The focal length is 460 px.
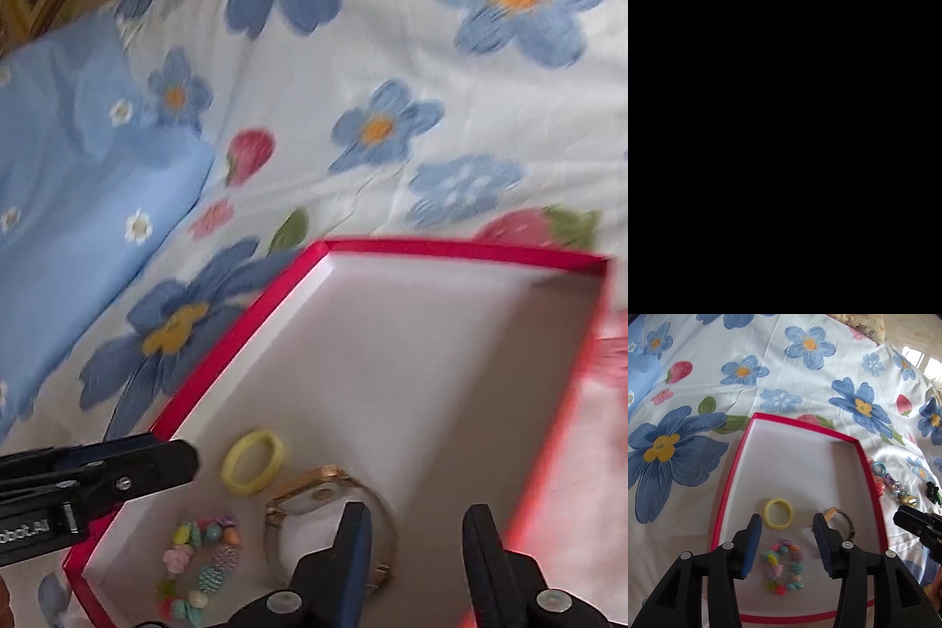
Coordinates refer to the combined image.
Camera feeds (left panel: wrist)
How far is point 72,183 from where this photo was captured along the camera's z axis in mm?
680

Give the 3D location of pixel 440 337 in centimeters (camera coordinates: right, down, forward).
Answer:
(6.9, 1.2, 24.1)

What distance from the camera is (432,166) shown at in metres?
0.435

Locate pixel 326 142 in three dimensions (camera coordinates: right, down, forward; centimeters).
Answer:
(0.8, -22.1, 55.6)

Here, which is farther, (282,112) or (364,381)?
(282,112)

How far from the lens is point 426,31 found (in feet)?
1.391

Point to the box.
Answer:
(565, 424)

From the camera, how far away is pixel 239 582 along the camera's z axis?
0.180 meters

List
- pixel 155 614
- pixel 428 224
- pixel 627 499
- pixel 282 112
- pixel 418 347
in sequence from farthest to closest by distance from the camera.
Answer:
pixel 282 112 → pixel 428 224 → pixel 418 347 → pixel 155 614 → pixel 627 499

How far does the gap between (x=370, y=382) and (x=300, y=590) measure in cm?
16.4

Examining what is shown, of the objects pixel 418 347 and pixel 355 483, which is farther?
pixel 418 347

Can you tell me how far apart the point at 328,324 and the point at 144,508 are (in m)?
0.162

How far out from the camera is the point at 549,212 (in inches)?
12.03

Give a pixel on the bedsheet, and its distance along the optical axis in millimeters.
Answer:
[549,114], 387 millimeters

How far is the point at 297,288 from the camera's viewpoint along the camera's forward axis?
32.2 centimetres

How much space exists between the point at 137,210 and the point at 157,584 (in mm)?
570

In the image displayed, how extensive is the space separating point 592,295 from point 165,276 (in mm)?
499

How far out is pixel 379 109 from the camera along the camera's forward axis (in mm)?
500

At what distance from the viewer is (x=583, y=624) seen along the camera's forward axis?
52 millimetres
